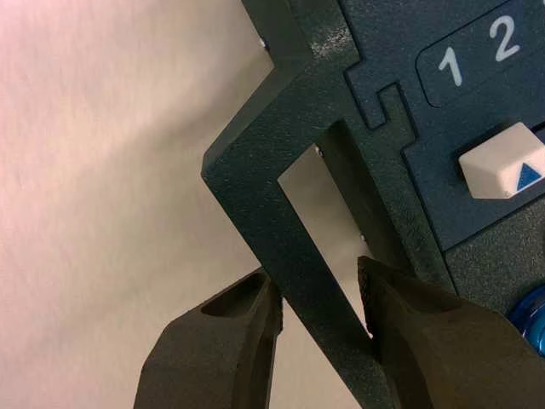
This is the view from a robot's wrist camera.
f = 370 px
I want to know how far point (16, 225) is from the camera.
17.1 centimeters
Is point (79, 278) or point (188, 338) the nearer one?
point (188, 338)
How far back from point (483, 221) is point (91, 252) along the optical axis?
6.2 centimeters
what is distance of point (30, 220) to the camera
17.1 centimeters
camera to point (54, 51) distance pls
14.9 centimeters
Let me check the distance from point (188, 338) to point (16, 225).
13.5 centimeters
